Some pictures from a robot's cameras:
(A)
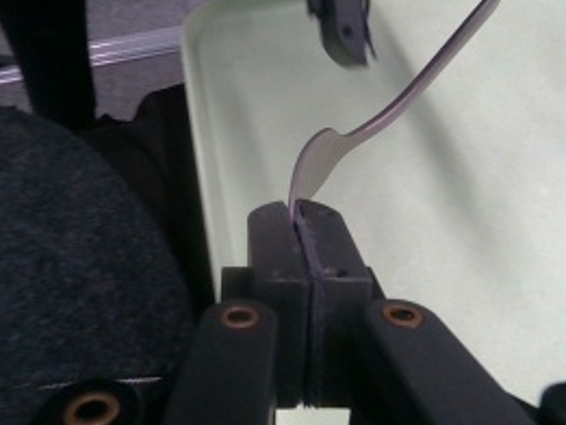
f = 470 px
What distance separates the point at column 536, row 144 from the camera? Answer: 9.8 inches
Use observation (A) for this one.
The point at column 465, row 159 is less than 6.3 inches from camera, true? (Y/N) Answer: N
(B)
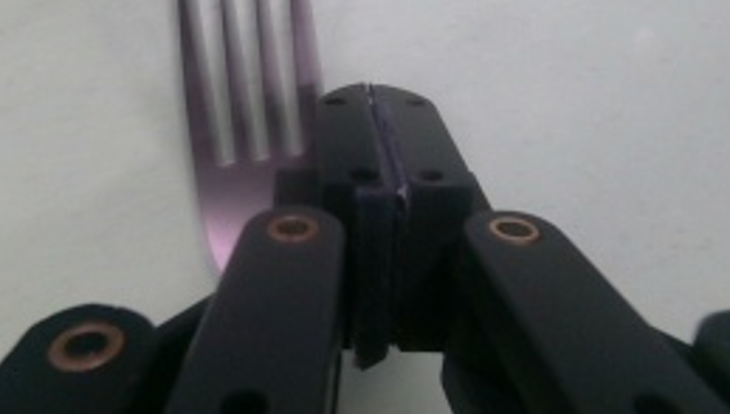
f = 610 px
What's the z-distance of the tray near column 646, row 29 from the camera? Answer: 4.9 inches
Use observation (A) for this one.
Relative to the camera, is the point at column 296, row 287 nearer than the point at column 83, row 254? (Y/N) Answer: Y
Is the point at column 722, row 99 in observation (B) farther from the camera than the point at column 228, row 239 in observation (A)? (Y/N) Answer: N
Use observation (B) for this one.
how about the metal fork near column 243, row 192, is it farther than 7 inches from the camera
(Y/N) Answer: N
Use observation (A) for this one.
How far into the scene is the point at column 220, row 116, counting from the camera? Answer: 10.3 inches
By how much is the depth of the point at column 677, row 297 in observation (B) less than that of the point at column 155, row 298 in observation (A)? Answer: 4.4 inches
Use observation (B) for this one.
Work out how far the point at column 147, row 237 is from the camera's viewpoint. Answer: 3.9 inches
